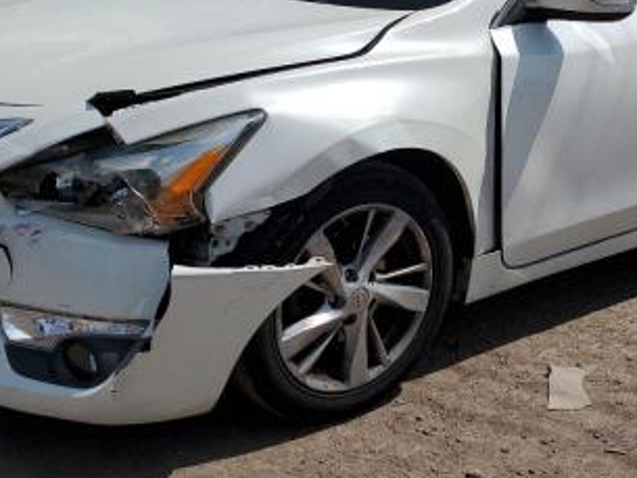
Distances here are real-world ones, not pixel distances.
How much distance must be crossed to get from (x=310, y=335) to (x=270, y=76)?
0.70m

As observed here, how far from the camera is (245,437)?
342 centimetres

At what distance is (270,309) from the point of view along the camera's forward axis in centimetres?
314

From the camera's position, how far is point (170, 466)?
3.28 meters

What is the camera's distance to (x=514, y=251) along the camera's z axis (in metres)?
3.76

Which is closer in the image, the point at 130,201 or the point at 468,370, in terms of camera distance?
the point at 130,201

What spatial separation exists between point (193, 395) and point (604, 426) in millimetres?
1228

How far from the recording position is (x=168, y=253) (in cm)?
299

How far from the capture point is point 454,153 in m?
3.48

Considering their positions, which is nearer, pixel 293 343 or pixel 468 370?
pixel 293 343

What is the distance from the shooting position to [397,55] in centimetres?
343

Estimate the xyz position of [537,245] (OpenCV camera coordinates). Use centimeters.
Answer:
(69, 2, 382)

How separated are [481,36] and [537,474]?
1.27m

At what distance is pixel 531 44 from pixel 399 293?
88 centimetres

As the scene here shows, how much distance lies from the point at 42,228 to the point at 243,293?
1.66ft

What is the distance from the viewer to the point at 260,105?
10.2 ft

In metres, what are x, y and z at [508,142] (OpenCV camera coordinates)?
(0.57, -0.29, 3.62)

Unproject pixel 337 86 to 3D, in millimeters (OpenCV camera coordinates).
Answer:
(50, -409, 3267)

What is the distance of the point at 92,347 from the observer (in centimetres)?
303

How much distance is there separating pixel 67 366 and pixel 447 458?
3.42 ft
